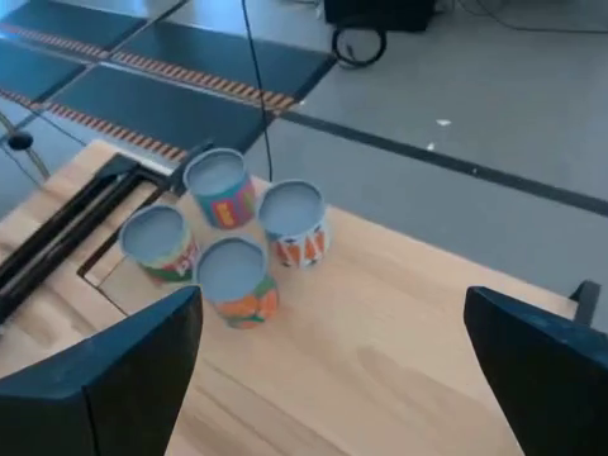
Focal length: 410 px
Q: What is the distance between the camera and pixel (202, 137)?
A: 2.13 metres.
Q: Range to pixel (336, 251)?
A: 0.41 metres.
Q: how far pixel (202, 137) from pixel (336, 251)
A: 1.87 metres.
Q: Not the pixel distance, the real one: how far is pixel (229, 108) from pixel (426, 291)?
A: 2.06 metres.
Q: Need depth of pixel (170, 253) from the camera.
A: 0.37 metres.
